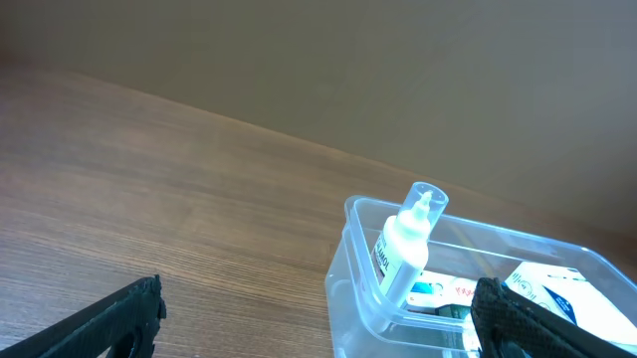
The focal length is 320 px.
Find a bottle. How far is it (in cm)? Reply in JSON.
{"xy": [401, 250], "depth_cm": 24.5}
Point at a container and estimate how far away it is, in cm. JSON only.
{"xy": [479, 250], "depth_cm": 35.6}
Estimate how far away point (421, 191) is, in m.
0.252
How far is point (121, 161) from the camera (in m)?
0.394
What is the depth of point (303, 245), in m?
0.371
